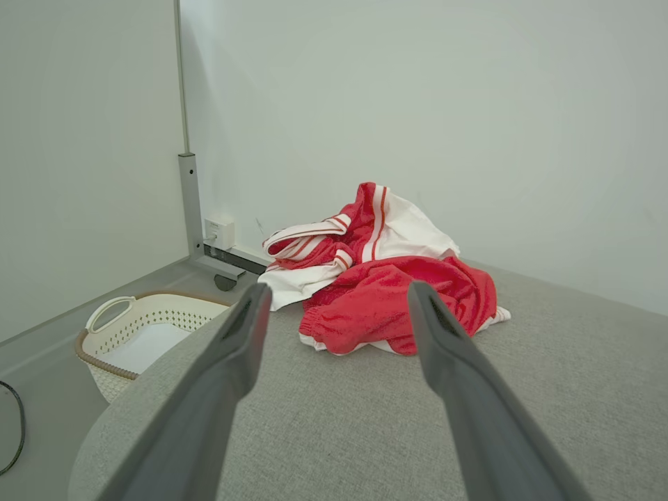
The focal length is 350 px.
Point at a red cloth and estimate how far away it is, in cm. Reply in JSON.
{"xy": [357, 310], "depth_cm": 26.7}
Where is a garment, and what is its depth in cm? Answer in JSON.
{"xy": [378, 228], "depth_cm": 39.9}
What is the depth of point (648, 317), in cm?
37.6
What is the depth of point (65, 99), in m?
0.60
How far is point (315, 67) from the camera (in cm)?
76.8
